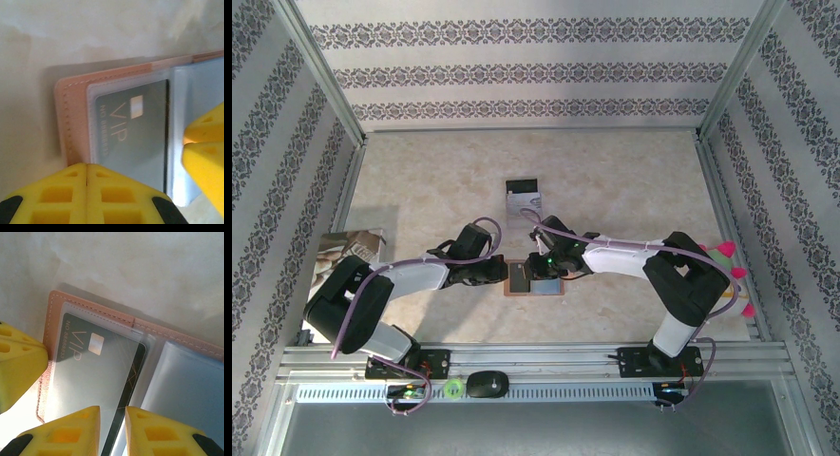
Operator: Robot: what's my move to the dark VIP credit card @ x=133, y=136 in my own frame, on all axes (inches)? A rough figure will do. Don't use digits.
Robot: right one inch, then up zero inches, then forward one inch
